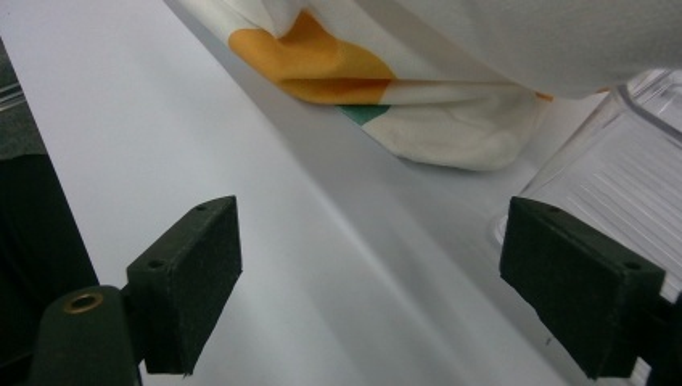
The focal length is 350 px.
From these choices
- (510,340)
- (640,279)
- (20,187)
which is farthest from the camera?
(20,187)

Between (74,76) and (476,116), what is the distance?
21.0 cm

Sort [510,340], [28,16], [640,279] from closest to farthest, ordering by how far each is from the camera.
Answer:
[640,279] → [510,340] → [28,16]

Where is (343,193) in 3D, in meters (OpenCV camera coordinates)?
(0.001, 0.001, 0.154)

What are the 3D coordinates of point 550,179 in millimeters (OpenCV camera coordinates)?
(95, -6, 156)

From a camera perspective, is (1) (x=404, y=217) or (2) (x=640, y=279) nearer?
(2) (x=640, y=279)

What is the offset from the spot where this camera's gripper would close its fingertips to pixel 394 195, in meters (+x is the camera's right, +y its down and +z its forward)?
(0.015, -0.005, 0.042)

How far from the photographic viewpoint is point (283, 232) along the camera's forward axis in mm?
145

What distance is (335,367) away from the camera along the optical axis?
0.391ft

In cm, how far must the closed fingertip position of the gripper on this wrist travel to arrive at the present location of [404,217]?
4.2

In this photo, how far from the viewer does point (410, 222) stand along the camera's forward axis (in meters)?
0.148

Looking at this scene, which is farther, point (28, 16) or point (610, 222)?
point (28, 16)

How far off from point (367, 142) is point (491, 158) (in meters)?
0.057

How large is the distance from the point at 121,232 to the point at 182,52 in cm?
11.1

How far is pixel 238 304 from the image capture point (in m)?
0.130

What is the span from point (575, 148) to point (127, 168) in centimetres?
21.0

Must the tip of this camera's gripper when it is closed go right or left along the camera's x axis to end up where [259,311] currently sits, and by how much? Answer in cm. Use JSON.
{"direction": "left", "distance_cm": 3.9}

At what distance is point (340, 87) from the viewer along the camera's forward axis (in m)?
0.169

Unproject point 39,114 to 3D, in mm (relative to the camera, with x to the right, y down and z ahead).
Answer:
(-152, -39, 175)

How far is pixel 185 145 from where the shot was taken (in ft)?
0.545

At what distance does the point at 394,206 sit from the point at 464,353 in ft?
0.202

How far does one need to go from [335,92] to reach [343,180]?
0.045 m

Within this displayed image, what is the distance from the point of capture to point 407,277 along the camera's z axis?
136 mm

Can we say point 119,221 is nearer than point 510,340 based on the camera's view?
No

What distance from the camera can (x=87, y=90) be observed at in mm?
183

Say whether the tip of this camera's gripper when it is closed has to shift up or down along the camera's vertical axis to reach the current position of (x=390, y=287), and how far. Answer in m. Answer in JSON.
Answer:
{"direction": "down", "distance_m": 0.030}

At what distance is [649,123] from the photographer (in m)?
0.175
